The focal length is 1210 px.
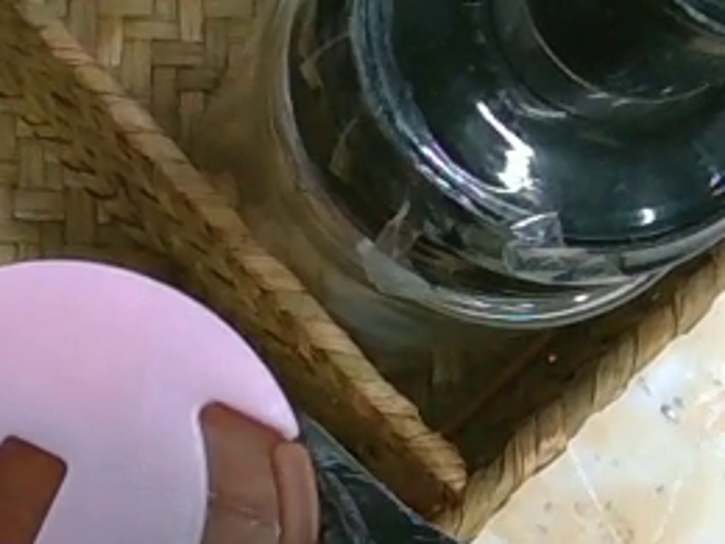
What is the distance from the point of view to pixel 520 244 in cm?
14.2

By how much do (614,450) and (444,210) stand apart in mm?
130

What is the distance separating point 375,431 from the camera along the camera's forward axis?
0.19 m

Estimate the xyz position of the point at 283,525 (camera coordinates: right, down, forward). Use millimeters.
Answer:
(-8, 24, 117)

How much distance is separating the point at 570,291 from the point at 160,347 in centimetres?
5.6

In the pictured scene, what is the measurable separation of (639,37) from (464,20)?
2.5 centimetres

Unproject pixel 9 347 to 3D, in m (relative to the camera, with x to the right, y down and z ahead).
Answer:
(-0.036, 0.008, 0.118)

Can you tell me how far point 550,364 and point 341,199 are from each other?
6.6cm

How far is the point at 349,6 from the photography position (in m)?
0.14

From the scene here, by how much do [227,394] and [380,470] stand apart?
79mm

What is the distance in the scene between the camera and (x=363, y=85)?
0.14m

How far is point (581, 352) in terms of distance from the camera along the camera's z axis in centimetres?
20.2

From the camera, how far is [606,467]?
0.841 ft

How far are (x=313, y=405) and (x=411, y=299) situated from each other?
1.76 inches

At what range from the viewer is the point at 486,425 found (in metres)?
0.20

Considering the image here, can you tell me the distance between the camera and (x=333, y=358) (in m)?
0.18

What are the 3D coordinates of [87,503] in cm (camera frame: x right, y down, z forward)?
(-2.7, 2.3, 11.5)

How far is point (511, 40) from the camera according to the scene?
0.13 m
